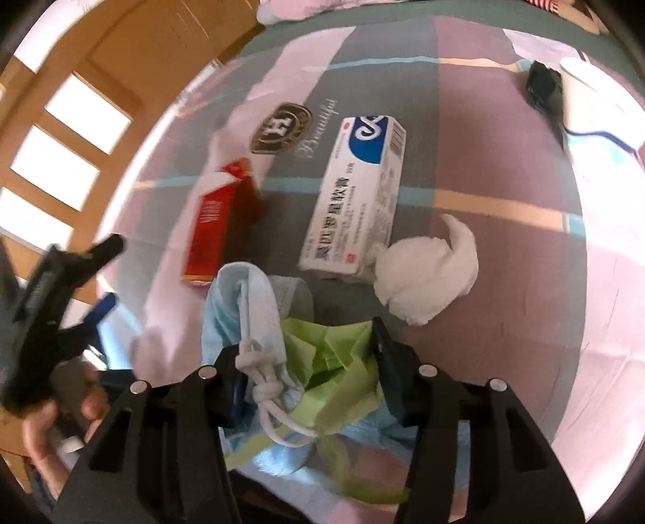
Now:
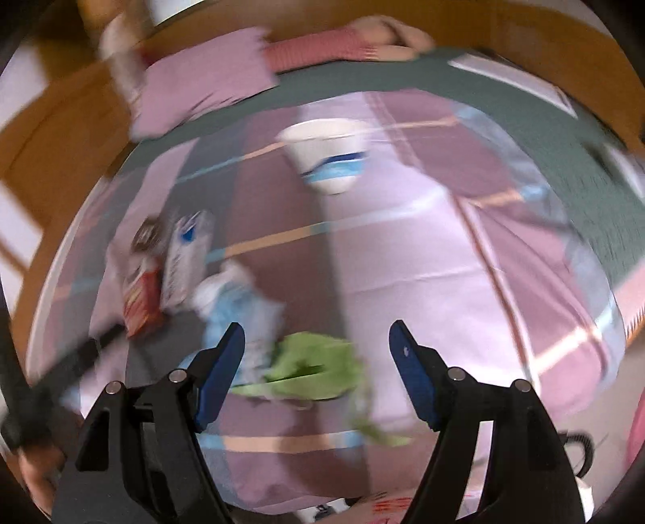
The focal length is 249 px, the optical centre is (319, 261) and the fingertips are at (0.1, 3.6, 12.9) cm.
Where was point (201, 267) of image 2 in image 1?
[390, 207]
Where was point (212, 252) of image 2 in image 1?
[408, 190]
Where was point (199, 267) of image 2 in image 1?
[388, 206]
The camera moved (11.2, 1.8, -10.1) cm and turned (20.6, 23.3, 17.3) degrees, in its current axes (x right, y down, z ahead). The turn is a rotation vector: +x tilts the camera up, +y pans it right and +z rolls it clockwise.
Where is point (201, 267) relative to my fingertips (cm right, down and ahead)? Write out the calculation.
Same point in image 1: (390, 207)
Lens distortion: too large to triangulate
Depth by eye ≈ 26.3 cm
Right of the camera ≈ -13.6 cm
Down from the camera ≈ 0.7 cm
Offset = (right, down, depth) - fingertips = (-13.6, 0.7, 26.3) - (0.1, 3.6, 12.9) = (-13.7, -2.9, 13.4) cm
Between the fingers? no
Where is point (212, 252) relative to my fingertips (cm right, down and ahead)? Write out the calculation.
Same point in image 1: (408, 190)
Lens distortion: too large to triangulate
Depth by eye ≈ 28.2 cm
Right of the camera ≈ -13.0 cm
Down from the camera ≈ -1.0 cm
Offset = (right, down, depth) - fingertips = (-13.0, -1.0, 28.2) - (0.1, 3.6, 12.9) = (-13.1, -4.6, 15.3) cm
Between the fingers? no
